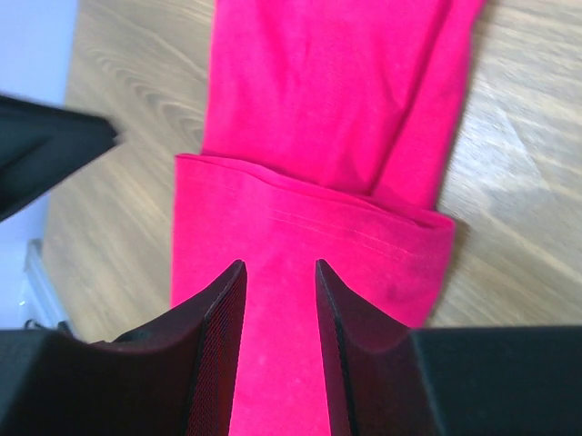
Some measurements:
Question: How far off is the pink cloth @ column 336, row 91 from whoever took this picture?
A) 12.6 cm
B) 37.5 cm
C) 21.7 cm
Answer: C)

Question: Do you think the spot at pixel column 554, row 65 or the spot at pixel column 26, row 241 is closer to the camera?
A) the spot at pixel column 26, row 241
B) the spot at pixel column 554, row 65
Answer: B)

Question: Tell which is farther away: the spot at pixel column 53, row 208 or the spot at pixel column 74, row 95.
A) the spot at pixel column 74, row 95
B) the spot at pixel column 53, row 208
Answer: B)

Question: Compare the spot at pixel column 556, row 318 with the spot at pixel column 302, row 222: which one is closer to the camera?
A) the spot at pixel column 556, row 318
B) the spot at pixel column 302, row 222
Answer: A)

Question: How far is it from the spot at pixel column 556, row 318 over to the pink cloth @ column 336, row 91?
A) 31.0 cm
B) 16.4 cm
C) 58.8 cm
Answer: B)

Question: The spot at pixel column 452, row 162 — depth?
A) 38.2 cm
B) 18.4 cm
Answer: B)

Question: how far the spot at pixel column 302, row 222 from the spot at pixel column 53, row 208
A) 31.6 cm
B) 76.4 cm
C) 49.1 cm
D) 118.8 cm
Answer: C)

